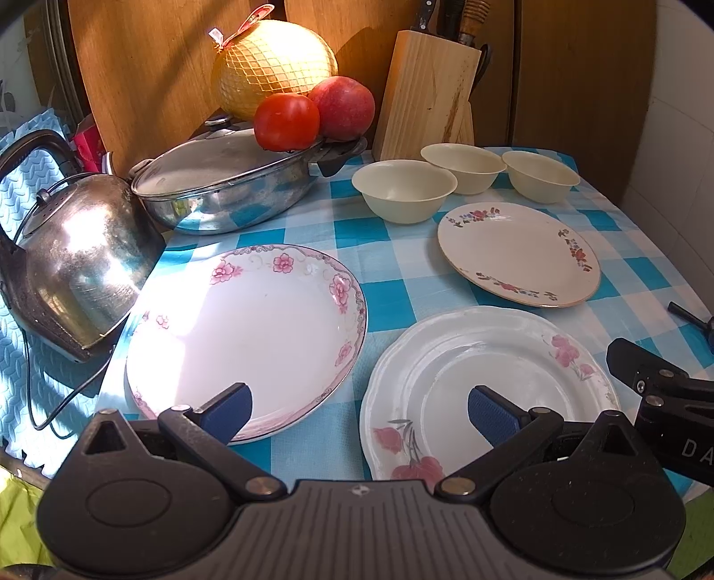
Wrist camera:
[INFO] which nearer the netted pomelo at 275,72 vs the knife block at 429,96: netted pomelo
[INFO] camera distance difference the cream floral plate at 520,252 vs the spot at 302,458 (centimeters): 13
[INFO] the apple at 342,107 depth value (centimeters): 31
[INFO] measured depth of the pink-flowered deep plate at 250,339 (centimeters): 25
